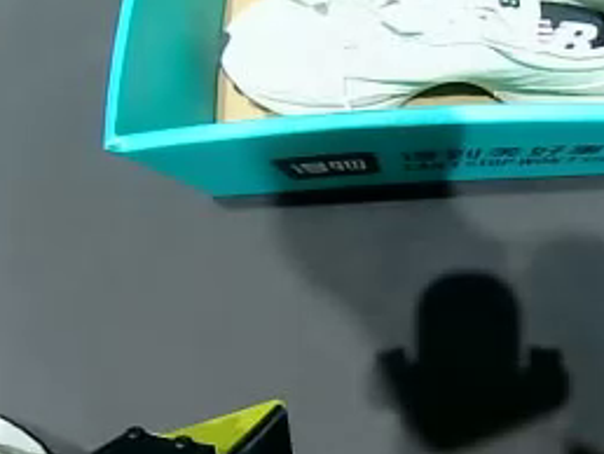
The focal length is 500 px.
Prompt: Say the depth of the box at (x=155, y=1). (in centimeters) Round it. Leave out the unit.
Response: 28

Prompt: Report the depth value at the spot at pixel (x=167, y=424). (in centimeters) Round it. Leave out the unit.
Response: 37

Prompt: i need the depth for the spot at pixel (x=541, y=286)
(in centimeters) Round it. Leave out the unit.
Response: 31

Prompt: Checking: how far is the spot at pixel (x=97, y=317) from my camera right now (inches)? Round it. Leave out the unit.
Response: 15

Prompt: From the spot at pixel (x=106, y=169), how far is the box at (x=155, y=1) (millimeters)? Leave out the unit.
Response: 171

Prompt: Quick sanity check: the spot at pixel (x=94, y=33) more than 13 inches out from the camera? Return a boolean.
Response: True

